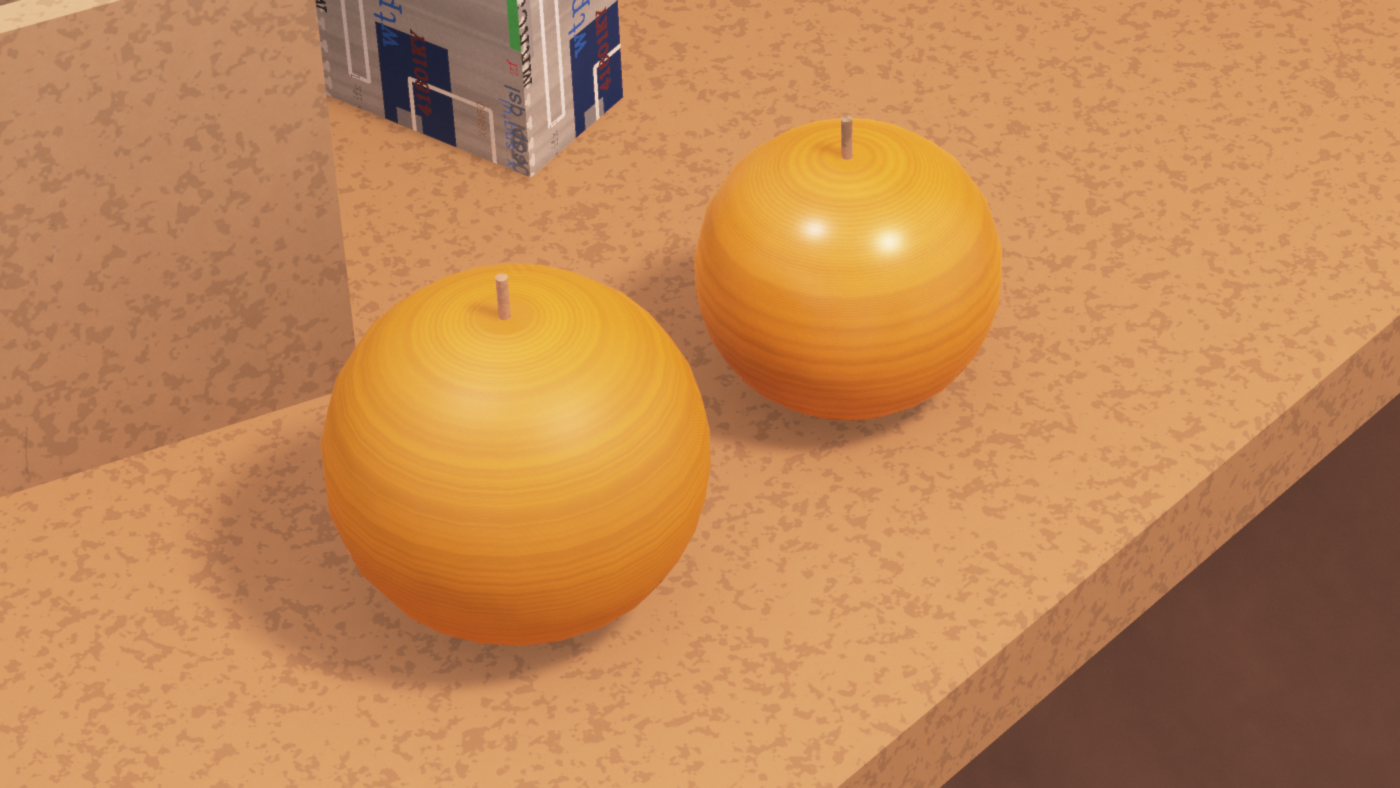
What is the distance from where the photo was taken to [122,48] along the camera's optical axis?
824 millimetres

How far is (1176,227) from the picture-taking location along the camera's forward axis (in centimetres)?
94.1

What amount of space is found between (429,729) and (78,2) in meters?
0.167

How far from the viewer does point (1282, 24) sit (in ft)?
3.288

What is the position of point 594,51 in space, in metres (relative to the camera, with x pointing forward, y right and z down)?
(0.967, -0.026, -0.084)

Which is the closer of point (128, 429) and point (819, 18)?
point (128, 429)

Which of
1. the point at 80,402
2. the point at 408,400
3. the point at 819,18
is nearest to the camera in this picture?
the point at 408,400

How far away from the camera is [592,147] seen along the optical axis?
0.973 meters

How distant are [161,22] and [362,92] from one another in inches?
6.32

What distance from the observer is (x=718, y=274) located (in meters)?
0.865

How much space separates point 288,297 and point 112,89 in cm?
7.5

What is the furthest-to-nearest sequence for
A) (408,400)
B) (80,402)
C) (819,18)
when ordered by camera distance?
(819,18), (80,402), (408,400)

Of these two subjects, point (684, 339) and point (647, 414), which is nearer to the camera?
point (647, 414)

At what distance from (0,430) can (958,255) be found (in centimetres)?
21.3

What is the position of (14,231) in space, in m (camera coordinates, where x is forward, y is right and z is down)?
(0.840, -0.145, -0.034)

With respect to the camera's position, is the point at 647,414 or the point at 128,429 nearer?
the point at 647,414

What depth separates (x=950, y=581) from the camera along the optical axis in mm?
851

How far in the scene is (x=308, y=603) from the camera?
0.852m

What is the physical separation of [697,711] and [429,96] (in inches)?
8.30

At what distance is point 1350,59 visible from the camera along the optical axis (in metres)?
0.990

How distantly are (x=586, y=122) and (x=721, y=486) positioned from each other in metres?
0.136

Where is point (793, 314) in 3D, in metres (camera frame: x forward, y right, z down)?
(0.853, 0.020, -0.017)

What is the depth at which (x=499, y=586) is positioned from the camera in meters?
0.799
